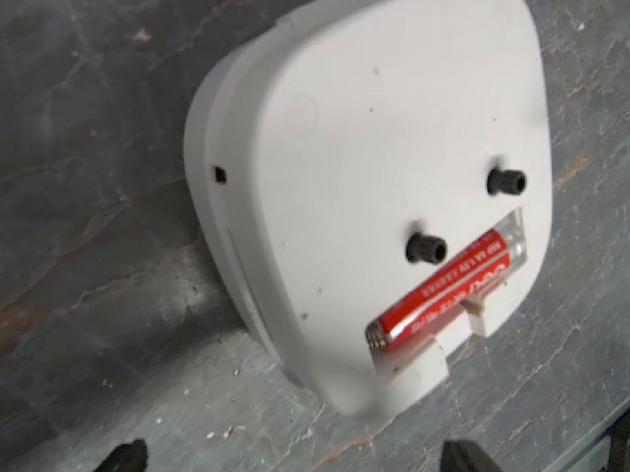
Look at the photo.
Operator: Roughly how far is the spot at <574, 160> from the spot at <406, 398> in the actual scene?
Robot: 14.6 cm
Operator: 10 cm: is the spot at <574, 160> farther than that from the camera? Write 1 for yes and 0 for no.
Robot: 1
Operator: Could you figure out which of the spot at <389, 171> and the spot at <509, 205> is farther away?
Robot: The spot at <509, 205>
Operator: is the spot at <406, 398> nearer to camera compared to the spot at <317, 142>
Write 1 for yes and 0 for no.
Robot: 0
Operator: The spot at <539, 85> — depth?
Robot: 12.2 cm
